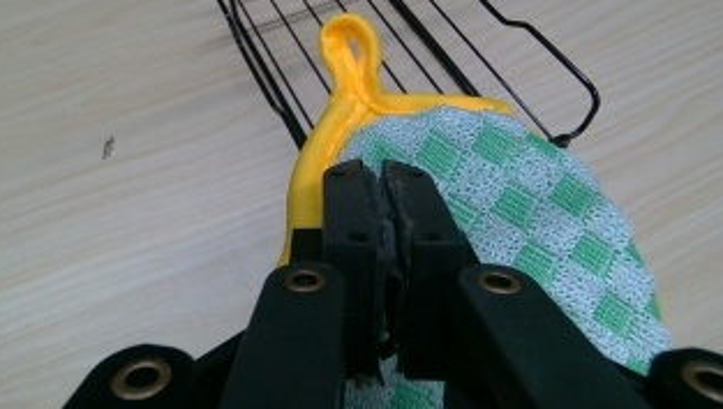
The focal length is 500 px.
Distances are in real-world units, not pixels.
What's the straight distance from point 345,222 over to point 308,303?
About 2.2 centimetres.
Work out how much farther point 252,10 lies from the camera than point 63,192 does.
Estimated 7.1 centimetres.
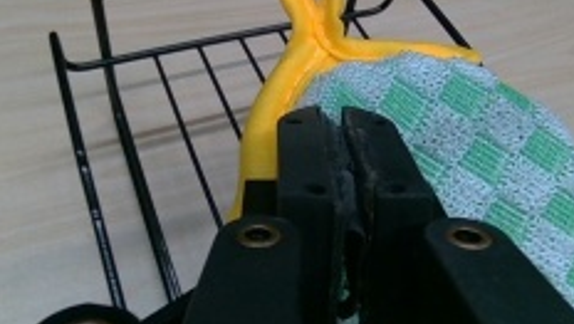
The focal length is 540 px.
What's the straight distance from point 162,154 over to point 567,243?
About 15.1 centimetres.
Work out how much farther point 481,35 lies from the camera than point 325,97 does.
Estimated 15.1 centimetres.
